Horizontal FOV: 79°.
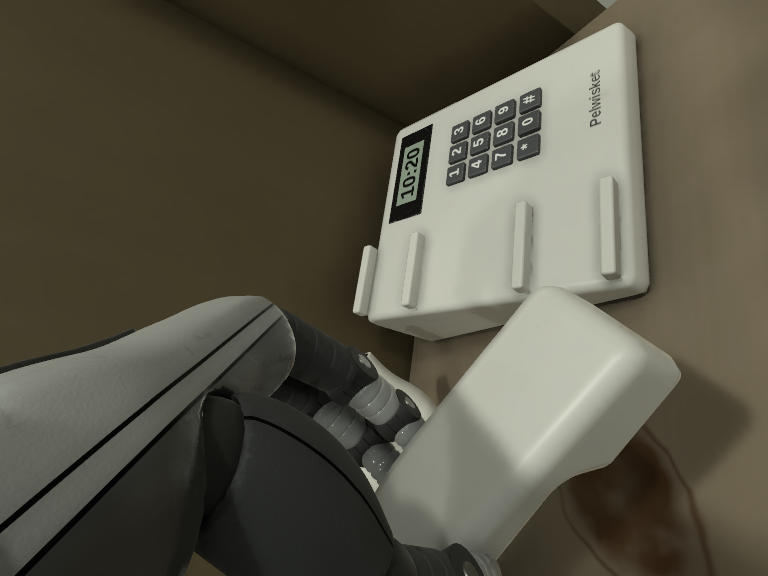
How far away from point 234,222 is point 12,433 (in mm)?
343

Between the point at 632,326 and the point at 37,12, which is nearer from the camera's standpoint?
the point at 632,326

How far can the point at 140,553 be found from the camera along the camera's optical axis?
0.190 feet

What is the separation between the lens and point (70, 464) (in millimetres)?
56

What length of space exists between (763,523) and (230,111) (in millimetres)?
433

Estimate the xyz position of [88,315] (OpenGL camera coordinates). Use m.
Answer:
(-0.200, -0.019, -0.314)

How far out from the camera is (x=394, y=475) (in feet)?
0.548

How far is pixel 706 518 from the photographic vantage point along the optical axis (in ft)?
0.648

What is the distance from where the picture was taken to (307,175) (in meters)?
0.426

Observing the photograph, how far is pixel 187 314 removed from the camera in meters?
0.107

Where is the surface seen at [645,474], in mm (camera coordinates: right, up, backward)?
(126, -90, -223)

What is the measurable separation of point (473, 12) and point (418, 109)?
0.119 m

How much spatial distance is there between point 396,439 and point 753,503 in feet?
0.479

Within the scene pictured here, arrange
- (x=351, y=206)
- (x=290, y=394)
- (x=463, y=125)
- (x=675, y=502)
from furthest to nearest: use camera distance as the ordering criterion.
(x=351, y=206) > (x=463, y=125) > (x=675, y=502) > (x=290, y=394)

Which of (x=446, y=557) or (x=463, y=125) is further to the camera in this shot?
(x=463, y=125)

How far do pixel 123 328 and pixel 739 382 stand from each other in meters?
0.357

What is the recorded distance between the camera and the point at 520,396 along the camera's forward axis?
0.462ft

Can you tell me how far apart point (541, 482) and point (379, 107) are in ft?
1.399

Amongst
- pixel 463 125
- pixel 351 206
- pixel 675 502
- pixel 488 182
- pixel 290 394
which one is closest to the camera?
pixel 290 394

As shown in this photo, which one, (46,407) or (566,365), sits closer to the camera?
(46,407)

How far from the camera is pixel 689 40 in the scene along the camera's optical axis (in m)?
0.276

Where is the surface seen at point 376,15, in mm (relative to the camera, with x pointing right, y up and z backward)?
(-6, 223, -381)

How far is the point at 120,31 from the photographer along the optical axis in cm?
37.0
